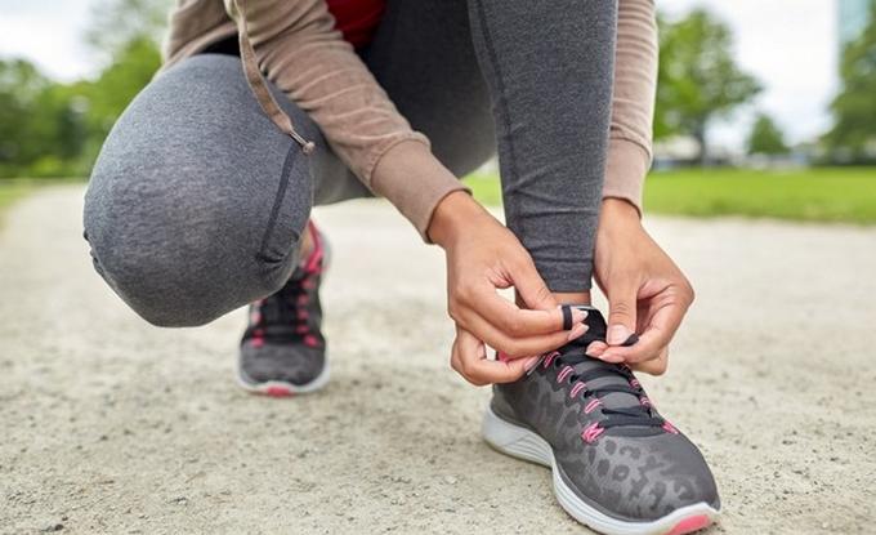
At what distance from the camera does the sleeve cuff at (414, 182) appear in m? A rough figure will do. Answer: 0.96
What's the additional depth of the gray sneaker at (287, 333) compared with the mesh shoe upper at (607, 433) in m? A rough figure will do. Answer: 0.37
Estimate the distance from the camera to the spot at (286, 179). Use m. A rough figure will do. Answer: 0.97
Tell me the distance from the viewpoint to the spot at (590, 59). Use m. A rough figure will do. Answer: 0.94
Does the spot at (443, 209) lie beyond 2 m of the camera? Answer: No
